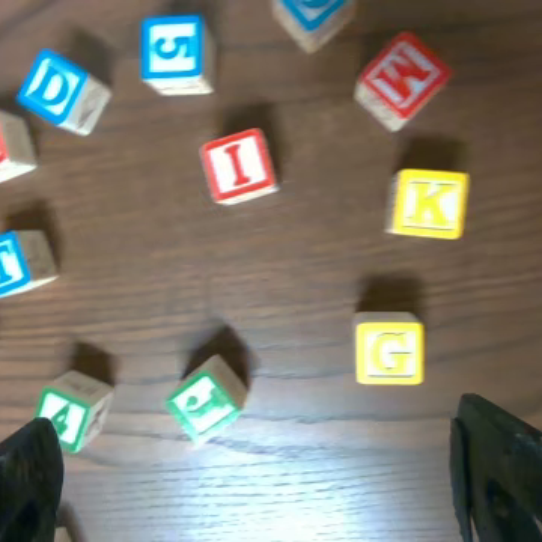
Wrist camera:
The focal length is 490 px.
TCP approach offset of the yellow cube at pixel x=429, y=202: 15 cm
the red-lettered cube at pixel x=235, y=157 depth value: 24 cm
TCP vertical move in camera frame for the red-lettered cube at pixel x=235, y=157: up
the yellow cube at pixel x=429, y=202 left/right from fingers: 9 cm right
